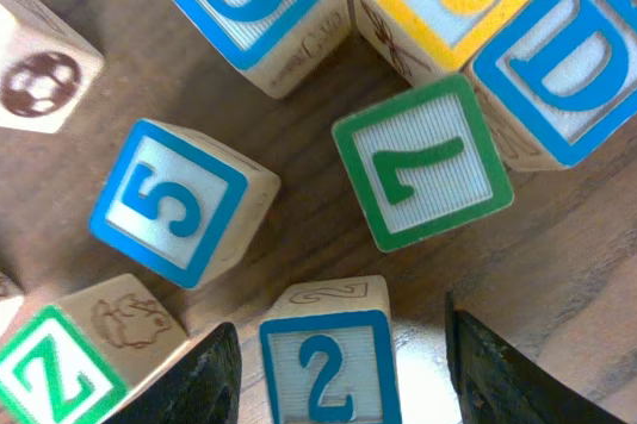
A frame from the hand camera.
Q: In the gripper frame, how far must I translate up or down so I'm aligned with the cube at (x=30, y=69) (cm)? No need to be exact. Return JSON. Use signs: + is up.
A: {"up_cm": 6}
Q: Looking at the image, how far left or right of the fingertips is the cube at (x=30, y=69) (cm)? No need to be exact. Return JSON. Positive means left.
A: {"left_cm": 8}
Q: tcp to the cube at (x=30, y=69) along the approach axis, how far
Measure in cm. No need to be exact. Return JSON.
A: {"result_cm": 3}
